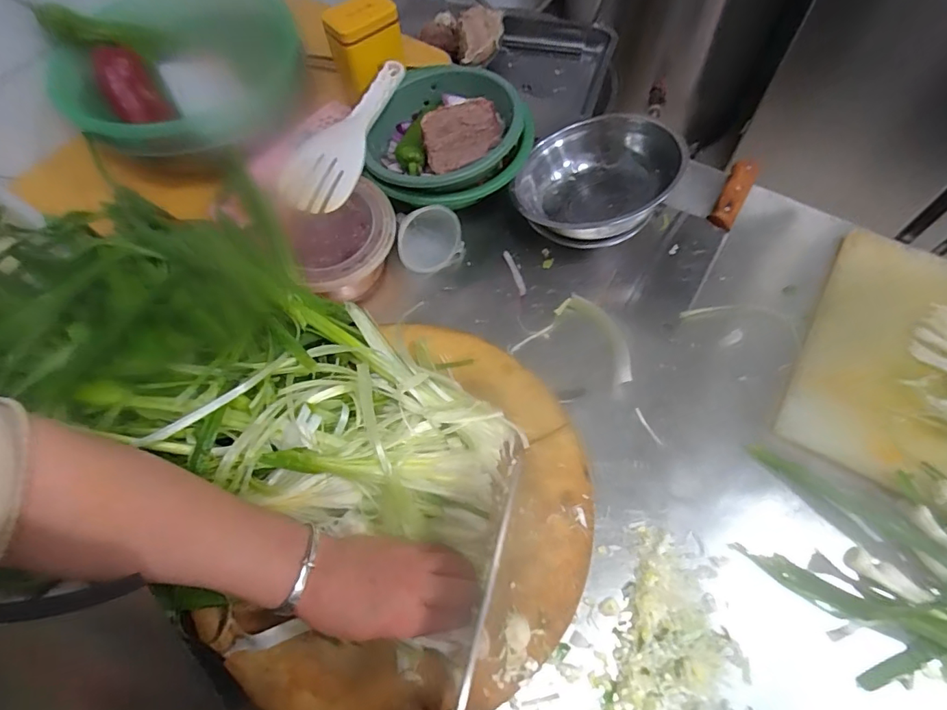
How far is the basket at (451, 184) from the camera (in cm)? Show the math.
Opposite edges: (368, 136), (535, 136)
Physical size ≈ 20.9 cm
Size in the image = 535 − 368 = 167 px
Focal length ≈ 510 px
Depth = focal length × physical size / size in the image = 510 × 20.9 / 167 = 63.8 cm
